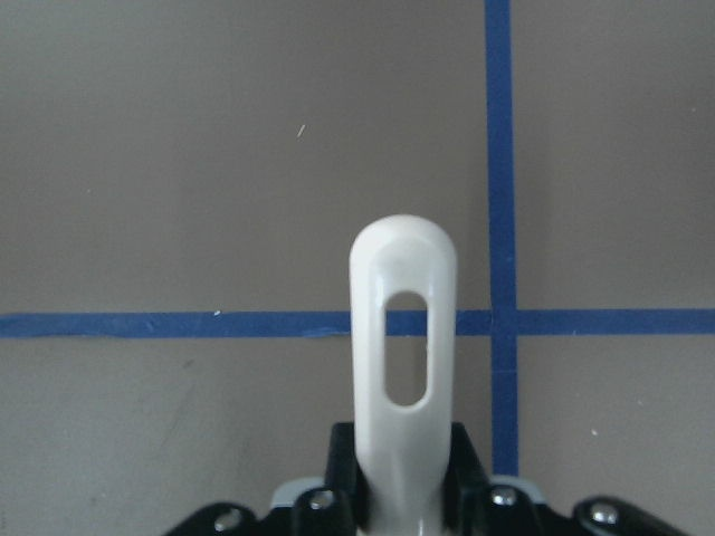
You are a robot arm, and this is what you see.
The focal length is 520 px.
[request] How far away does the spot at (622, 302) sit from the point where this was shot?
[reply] 19.8 cm
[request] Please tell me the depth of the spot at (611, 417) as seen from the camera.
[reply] 19.8 cm
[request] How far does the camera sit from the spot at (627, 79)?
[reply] 19.9 cm
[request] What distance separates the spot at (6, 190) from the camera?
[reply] 19.9 cm
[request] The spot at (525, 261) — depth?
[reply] 19.8 cm
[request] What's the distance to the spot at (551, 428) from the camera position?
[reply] 19.8 cm
